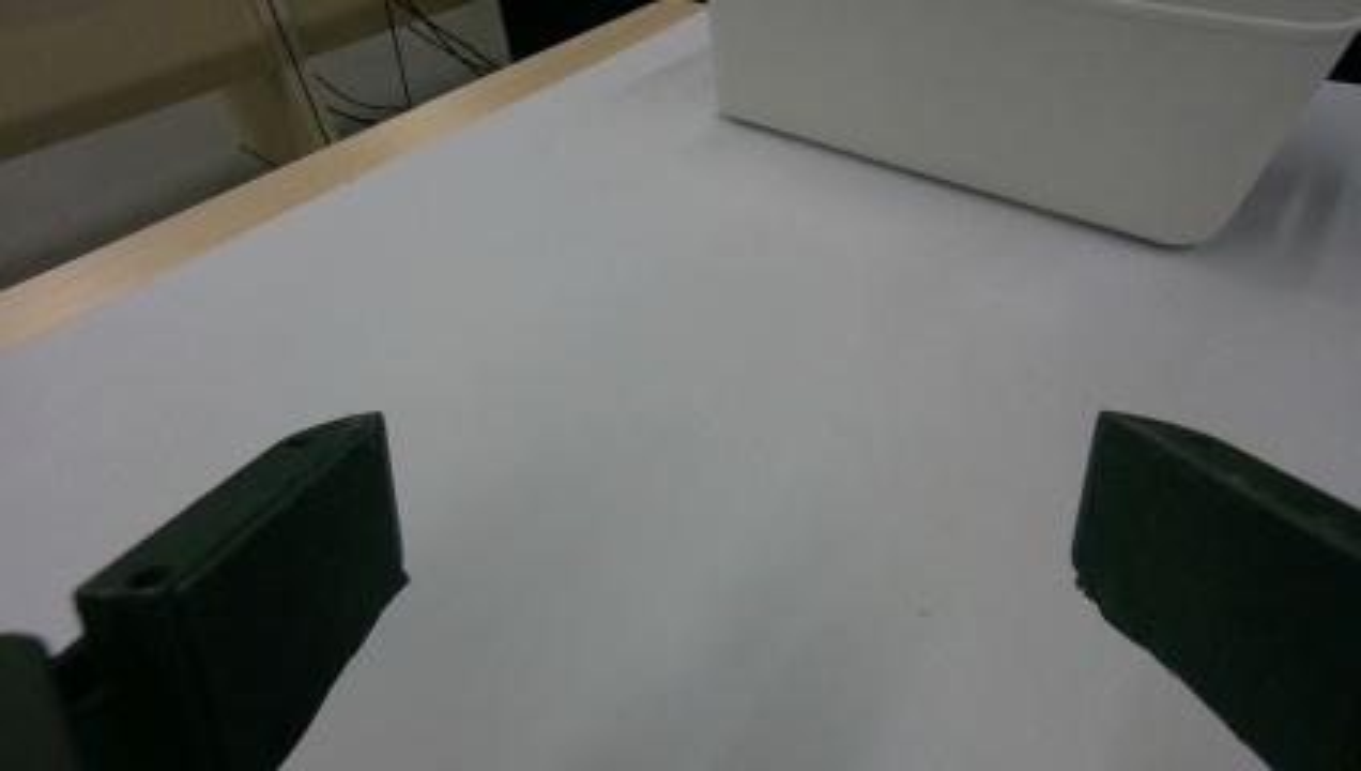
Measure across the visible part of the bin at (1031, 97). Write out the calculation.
Real span ~ 24.1 cm
Opposite edges: (749, 123), (1295, 123)
Apparent span = 1295 - 749 = 546 px
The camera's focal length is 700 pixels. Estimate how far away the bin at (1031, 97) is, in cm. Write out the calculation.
Depth = focal length * real span / apparent span = 700 * 24.1 / 546 = 30.9 cm
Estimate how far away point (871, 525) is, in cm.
21.6
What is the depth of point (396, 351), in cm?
27.9
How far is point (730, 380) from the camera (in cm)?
26.3
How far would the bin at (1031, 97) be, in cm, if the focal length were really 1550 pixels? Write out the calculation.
Depth = focal length * real span / apparent span = 1550 * 24.1 / 546 = 68.4 cm
